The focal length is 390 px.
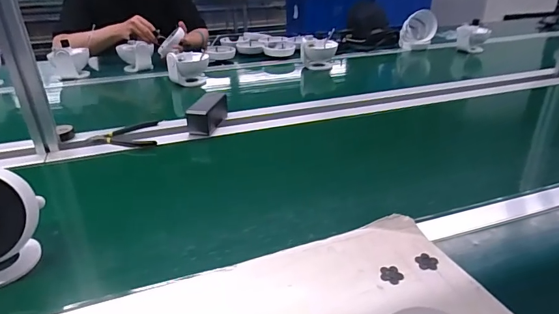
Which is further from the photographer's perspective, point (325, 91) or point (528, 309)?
point (325, 91)

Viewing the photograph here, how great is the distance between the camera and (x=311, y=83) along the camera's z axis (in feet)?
4.459

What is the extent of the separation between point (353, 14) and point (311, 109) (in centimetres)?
88.2

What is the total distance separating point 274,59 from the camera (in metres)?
1.482

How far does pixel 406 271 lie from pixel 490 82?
1039 mm

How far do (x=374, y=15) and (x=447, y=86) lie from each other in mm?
557

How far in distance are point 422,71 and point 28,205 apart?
1542 mm

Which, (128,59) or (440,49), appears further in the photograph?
(440,49)

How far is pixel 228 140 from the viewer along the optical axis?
865mm

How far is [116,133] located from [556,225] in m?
0.812

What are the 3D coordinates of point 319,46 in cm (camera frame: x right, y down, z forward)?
(13.2, -36.4, 129.7)

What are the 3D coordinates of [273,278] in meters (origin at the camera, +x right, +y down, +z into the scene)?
(-0.007, 0.142, 0.458)

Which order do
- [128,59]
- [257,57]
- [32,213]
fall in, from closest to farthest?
1. [32,213]
2. [128,59]
3. [257,57]

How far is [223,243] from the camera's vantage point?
0.524m

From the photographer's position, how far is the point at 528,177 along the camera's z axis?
1.396 metres

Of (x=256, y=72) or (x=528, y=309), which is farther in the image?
(x=256, y=72)

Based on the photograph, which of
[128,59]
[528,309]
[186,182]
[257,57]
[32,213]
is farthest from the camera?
[257,57]

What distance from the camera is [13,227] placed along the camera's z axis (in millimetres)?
454

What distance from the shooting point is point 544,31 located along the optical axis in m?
2.052

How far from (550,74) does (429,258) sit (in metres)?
1.081

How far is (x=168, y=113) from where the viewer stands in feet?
4.690

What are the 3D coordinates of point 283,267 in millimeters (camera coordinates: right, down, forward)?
(4, 132, 471)

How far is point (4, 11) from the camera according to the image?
2.158 ft
